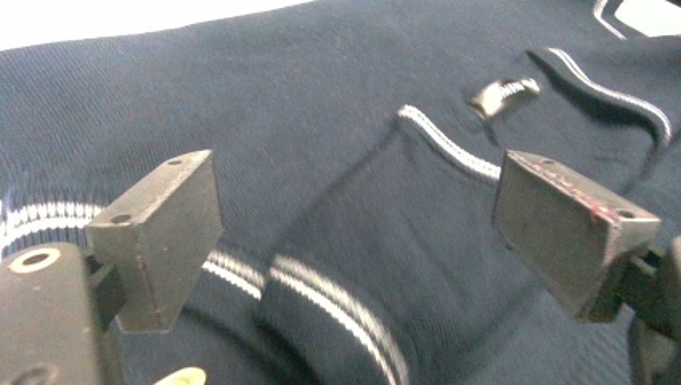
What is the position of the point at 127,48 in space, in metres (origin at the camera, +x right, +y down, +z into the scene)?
(-0.119, -0.081, 0.194)

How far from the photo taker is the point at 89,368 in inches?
1.73

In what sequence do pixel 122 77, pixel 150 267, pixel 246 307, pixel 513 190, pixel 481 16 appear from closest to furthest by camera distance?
1. pixel 150 267
2. pixel 513 190
3. pixel 246 307
4. pixel 122 77
5. pixel 481 16

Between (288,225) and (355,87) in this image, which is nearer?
(288,225)

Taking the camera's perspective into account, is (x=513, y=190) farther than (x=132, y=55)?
No

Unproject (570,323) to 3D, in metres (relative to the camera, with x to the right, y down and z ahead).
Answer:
(0.098, 0.055, 0.145)

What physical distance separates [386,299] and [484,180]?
3.52 inches

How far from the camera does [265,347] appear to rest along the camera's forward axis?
11.9cm

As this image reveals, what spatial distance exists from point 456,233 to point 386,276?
4.4 centimetres

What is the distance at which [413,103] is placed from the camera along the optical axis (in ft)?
0.694

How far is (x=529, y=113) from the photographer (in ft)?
0.741

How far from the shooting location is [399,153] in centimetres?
18.6

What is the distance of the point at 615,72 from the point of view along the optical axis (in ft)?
0.935

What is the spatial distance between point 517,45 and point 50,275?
32.1 cm

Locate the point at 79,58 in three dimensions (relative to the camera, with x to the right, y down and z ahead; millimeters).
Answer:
(-139, -72, 185)

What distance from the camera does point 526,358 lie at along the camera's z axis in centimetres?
13.3

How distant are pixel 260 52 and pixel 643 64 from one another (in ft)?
1.034

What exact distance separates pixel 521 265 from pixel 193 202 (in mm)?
141

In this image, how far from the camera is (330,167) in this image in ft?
0.562

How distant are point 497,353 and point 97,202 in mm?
161

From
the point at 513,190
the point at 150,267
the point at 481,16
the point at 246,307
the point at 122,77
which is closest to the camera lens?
the point at 150,267

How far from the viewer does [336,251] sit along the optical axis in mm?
145
